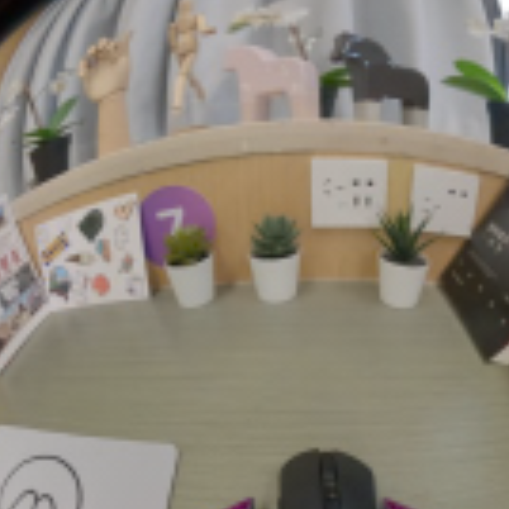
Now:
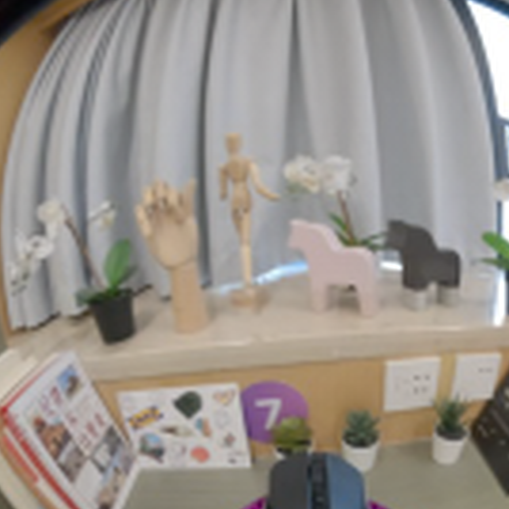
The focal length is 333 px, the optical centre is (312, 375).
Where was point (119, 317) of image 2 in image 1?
[53, 160]
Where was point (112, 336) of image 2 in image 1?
[43, 175]
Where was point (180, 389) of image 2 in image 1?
[85, 209]
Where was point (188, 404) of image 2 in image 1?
[91, 225]
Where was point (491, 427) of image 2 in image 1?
[468, 271]
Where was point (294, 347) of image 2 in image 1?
[197, 143]
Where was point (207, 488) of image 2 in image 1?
[97, 320]
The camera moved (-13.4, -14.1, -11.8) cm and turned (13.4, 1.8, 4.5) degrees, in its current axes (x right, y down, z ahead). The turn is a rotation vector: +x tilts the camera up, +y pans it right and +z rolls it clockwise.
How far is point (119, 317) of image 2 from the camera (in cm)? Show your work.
In image 1: (53, 160)
Lens distortion: too large to triangulate
Estimated depth ≈ 47.1 cm
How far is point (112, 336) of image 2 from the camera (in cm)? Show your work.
In image 1: (43, 175)
Lens distortion: too large to triangulate
Estimated depth ≈ 47.8 cm
